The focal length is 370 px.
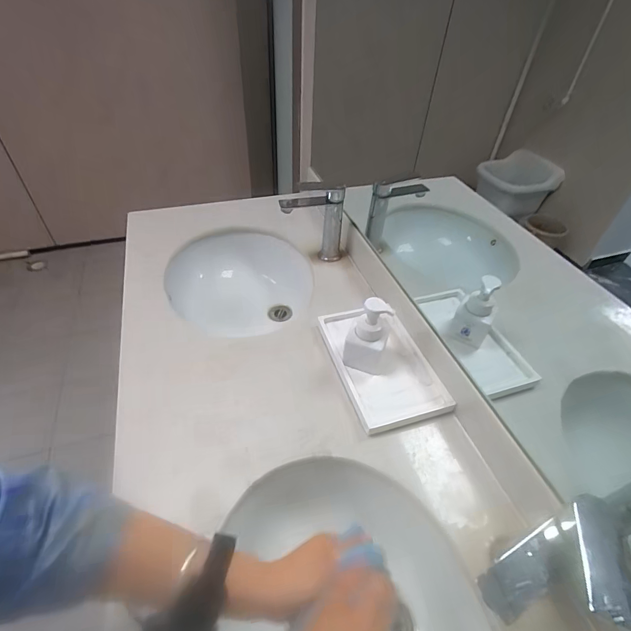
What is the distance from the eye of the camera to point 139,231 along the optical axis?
1.071m

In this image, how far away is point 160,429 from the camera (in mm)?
608

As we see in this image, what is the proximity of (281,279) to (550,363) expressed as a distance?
0.705 m

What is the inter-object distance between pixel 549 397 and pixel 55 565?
75.2cm

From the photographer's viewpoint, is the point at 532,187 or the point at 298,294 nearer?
the point at 298,294

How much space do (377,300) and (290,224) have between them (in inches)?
26.42

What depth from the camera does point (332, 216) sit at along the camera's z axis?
0.862m

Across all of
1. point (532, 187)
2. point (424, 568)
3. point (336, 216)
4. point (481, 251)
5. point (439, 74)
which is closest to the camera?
point (424, 568)

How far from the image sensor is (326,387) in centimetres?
65.9

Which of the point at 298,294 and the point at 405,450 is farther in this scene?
the point at 298,294

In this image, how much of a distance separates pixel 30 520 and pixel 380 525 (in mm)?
427

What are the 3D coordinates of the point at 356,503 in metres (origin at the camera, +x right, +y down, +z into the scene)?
(0.060, 0.277, 0.548)

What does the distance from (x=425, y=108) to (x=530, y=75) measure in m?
0.778

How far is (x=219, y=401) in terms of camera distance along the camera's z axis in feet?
2.117

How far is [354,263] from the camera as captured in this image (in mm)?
940

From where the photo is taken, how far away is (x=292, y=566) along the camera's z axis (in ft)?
1.111

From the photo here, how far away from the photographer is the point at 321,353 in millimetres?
709

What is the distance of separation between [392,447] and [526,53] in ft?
7.619

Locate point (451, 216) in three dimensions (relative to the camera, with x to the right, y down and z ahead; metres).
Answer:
(0.411, -0.298, 1.124)

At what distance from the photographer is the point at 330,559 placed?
1.112ft

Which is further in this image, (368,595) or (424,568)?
(424,568)

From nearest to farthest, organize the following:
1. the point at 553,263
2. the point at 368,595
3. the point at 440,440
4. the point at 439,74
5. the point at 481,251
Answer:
1. the point at 368,595
2. the point at 440,440
3. the point at 553,263
4. the point at 481,251
5. the point at 439,74

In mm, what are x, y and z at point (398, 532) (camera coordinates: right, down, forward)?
(119, 309, 529)
